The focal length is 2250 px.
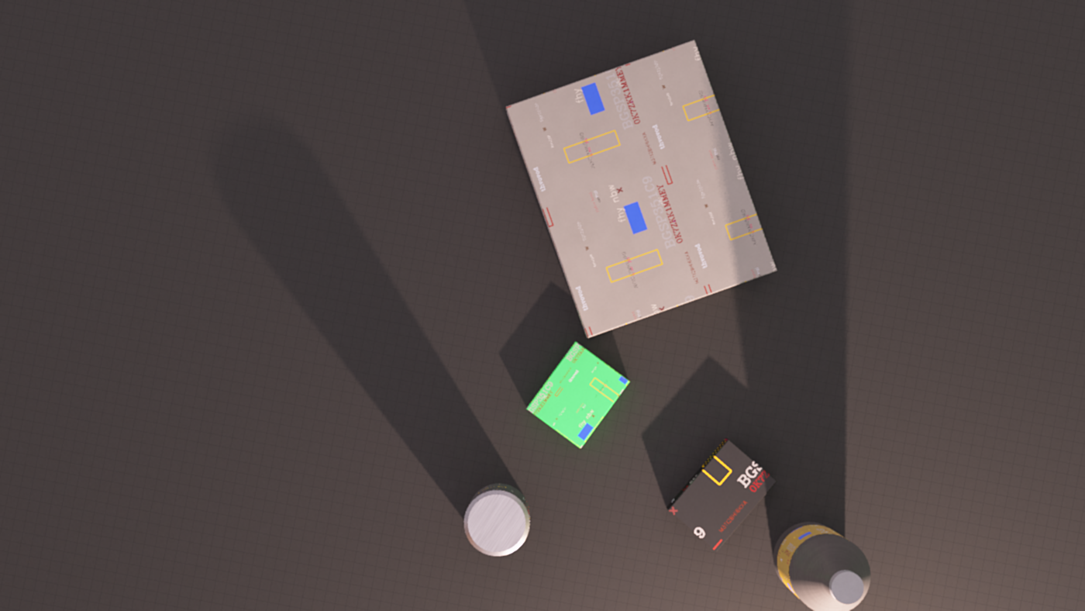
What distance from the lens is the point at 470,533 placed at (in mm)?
2254

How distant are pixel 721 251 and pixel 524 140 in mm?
234

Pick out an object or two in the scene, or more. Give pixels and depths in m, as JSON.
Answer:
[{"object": "can", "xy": [497, 519], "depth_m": 2.255}]

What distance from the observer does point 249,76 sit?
2.39 meters

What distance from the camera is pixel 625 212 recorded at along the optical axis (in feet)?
7.61

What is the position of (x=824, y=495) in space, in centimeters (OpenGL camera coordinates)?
(29.9, -20.0, -237.7)

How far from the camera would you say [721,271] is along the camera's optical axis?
2.32 m

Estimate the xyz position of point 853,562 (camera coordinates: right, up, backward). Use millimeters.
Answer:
(299, -246, -2155)

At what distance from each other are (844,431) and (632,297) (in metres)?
0.27

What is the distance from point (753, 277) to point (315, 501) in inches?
20.43

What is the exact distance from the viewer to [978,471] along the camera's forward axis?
2377mm

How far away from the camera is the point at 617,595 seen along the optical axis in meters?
2.38

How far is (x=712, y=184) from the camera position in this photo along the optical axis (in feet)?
7.61

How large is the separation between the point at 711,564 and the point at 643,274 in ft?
1.05

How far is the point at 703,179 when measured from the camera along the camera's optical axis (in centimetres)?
232.1
